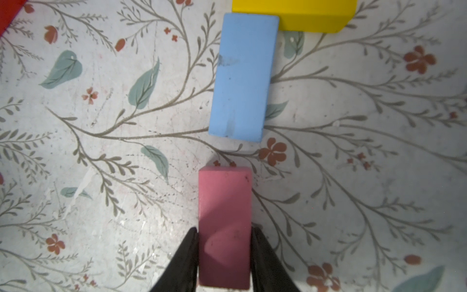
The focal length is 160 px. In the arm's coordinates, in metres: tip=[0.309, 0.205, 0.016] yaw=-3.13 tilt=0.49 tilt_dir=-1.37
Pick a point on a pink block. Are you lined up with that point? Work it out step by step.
Pink block: pixel (225, 227)
Going straight down, the gripper lands at: (227, 236)
Error right in the image ≈ 0.000 m
Error up in the image ≈ 0.009 m
Image right, in the arm's axes = (cos(yaw), sin(yaw)) = (cos(-3.13), sin(-3.13)) = (-1.000, -0.012)
Image up, in the arm's axes = (-sin(yaw), cos(yaw)) = (0.012, -1.000)
Move = error right × image right + error up × image up = 0.000 × (-1.000, -0.012) + 0.009 × (0.012, -1.000) = (0.000, -0.009) m
Goal = tip + move = (0.309, 0.205) + (0.000, -0.009) = (0.309, 0.196) m
Length of the move = √(0.000² + (-0.009)²) = 0.009 m
Lined up (within 0.02 m)? 0.009 < 0.02, so yes
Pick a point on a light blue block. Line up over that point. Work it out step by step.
Light blue block: pixel (244, 76)
Going straight down, the gripper lands at: (227, 236)
Error right in the image ≈ 0.010 m
Error up in the image ≈ 0.083 m
Image right, in the arm's axes = (cos(yaw), sin(yaw)) = (cos(-3.13), sin(-3.13)) = (-1.000, -0.012)
Image up, in the arm's axes = (-sin(yaw), cos(yaw)) = (0.012, -1.000)
Move = error right × image right + error up × image up = 0.010 × (-1.000, -0.012) + 0.083 × (0.012, -1.000) = (-0.009, -0.083) m
Goal = tip + move = (0.309, 0.205) + (-0.009, -0.083) = (0.300, 0.122) m
Length of the move = √((-0.009)² + (-0.083)²) = 0.083 m
Lined up already (within 0.02 m)? 0.083 ≥ 0.02, so no
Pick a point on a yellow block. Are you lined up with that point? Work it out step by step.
Yellow block: pixel (293, 15)
Going straight down, the gripper lands at: (227, 236)
Error right in the image ≈ 0.034 m
Error up in the image ≈ 0.112 m
Image right, in the arm's axes = (cos(yaw), sin(yaw)) = (cos(-3.13), sin(-3.13)) = (-1.000, -0.012)
Image up, in the arm's axes = (-sin(yaw), cos(yaw)) = (0.012, -1.000)
Move = error right × image right + error up × image up = 0.034 × (-1.000, -0.012) + 0.112 × (0.012, -1.000) = (-0.033, -0.112) m
Goal = tip + move = (0.309, 0.205) + (-0.033, -0.112) = (0.276, 0.093) m
Length of the move = √((-0.033)² + (-0.112)²) = 0.117 m
Lined up (within 0.02 m)? 0.117 ≥ 0.02, so no
